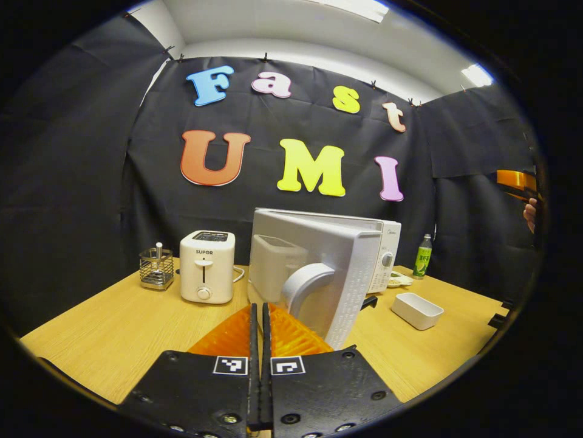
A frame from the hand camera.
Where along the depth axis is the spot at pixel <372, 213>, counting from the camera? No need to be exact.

Roughly 978 millimetres

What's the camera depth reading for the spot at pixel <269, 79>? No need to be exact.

Roughly 835 millimetres

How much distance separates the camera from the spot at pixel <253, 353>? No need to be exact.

Roughly 73 millimetres

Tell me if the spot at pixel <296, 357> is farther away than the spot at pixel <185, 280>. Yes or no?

No

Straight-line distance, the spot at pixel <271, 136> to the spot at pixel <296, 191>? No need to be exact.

Roughly 326 millimetres

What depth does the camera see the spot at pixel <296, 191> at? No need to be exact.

Roughly 893 millimetres

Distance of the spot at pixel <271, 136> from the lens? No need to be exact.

Roughly 852 millimetres

